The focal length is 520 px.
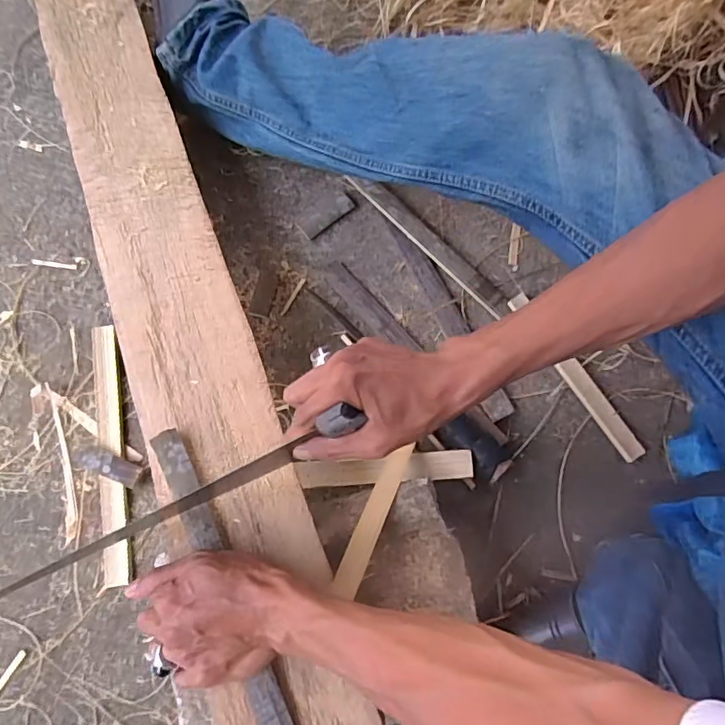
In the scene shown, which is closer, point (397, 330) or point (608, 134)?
point (608, 134)

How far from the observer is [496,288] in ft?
2.154

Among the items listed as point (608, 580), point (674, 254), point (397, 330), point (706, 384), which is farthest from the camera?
point (397, 330)

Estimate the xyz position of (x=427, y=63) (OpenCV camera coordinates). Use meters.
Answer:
(0.063, -0.291, 0.515)

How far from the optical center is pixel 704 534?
46.9 centimetres

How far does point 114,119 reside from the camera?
1.961ft

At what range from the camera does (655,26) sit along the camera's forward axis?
612mm

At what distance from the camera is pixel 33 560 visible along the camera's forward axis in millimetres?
572

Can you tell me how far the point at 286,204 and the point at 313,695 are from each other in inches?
21.85

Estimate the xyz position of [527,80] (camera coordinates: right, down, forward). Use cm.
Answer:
(14.2, -24.4, 46.0)

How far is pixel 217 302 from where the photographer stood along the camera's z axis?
52.9cm

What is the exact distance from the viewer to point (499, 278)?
66.5 cm

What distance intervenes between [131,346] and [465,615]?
411mm

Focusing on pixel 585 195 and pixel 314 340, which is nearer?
pixel 585 195

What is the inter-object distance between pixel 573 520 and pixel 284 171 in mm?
563

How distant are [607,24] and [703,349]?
444 mm

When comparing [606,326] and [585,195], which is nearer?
[606,326]

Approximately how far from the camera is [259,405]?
489 mm

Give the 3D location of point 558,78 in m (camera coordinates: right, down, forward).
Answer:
(0.165, -0.239, 0.449)

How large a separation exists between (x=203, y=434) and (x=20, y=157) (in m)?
0.513

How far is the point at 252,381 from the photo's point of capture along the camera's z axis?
49.8 centimetres

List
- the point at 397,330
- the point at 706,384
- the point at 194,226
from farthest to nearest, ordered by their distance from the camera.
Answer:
the point at 397,330 > the point at 194,226 > the point at 706,384

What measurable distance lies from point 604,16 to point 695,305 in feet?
1.540
